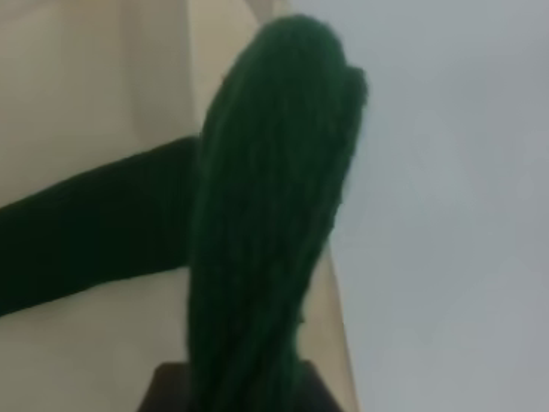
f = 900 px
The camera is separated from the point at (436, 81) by 49.0 centimetres.
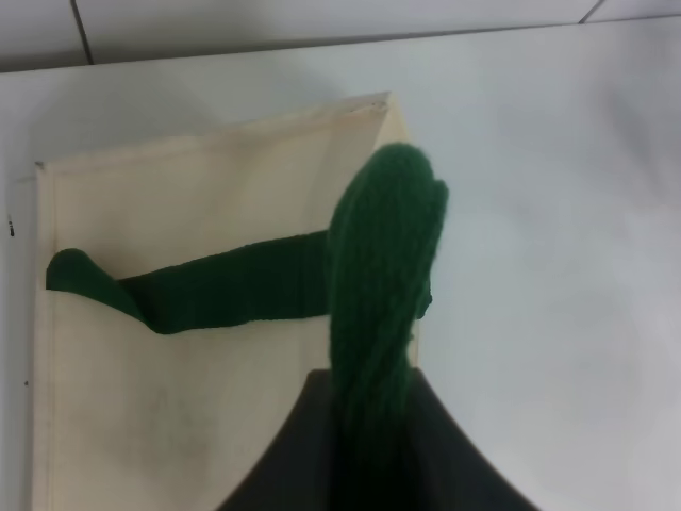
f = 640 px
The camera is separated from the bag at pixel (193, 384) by 40.1 centimetres.
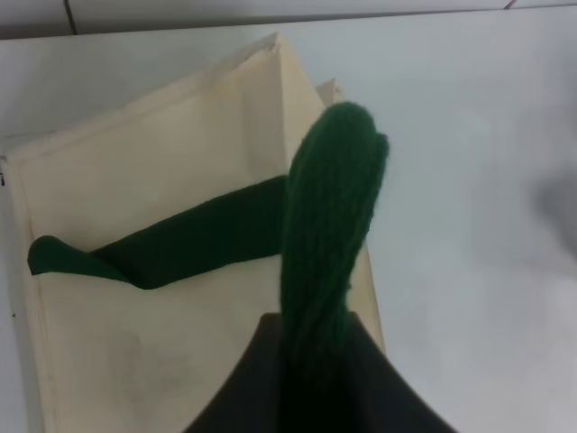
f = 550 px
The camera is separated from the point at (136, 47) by 43.5 centimetres.
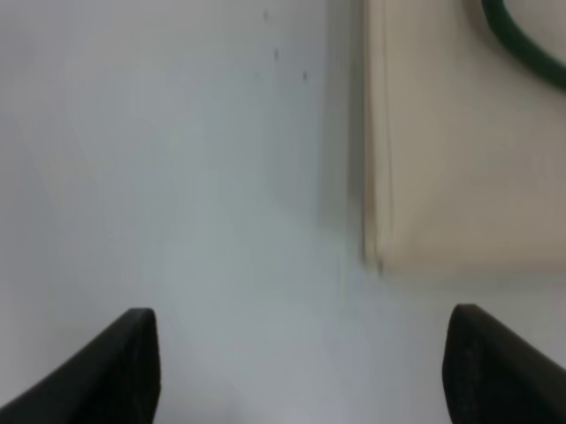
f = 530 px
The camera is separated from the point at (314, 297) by 36.2 centimetres.
